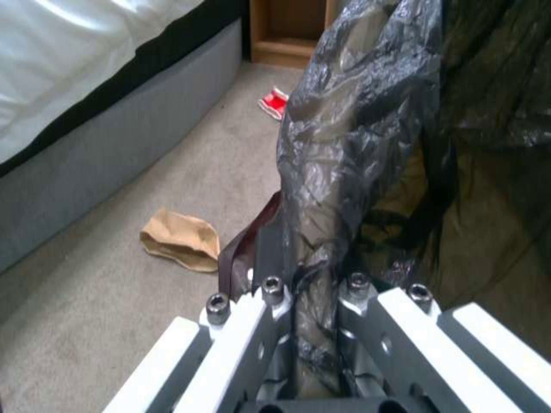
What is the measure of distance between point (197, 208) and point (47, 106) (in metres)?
0.356

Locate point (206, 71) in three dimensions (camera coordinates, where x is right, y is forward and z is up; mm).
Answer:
(-261, 1065, 393)

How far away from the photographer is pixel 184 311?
55.0 cm

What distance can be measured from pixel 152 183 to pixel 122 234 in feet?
0.588

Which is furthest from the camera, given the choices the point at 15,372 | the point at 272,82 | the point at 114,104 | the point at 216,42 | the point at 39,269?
the point at 272,82

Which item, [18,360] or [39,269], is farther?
[39,269]

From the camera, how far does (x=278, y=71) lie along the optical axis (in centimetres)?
146.5

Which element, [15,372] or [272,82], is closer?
[15,372]

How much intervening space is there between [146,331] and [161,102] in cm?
56.1

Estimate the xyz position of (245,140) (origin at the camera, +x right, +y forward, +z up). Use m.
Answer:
(-0.105, 1.023, 0.188)

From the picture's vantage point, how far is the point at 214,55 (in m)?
1.101

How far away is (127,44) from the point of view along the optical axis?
0.659m

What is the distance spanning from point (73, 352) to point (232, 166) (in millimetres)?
557

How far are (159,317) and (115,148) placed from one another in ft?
1.346

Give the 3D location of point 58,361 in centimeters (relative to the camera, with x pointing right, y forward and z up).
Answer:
(-36.7, 46.9, -19.4)

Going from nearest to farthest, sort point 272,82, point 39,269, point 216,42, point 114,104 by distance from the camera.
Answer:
point 39,269 < point 114,104 < point 216,42 < point 272,82

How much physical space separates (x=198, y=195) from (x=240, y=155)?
0.216 metres

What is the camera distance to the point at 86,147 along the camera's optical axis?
26.47 inches

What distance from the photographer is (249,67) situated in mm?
1466

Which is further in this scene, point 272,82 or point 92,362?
point 272,82

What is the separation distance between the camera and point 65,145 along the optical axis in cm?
62.2

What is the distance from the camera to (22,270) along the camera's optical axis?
1.898ft

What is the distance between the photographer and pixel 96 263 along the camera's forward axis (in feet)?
1.998
